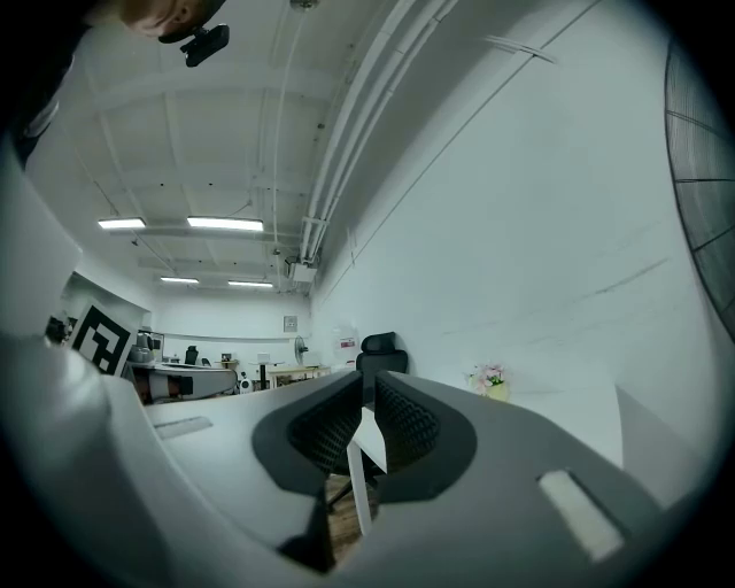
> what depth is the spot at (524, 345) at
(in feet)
roughly 1.7 ft
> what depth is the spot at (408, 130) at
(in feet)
roughly 4.0 ft
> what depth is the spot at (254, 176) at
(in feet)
roughly 7.0 ft
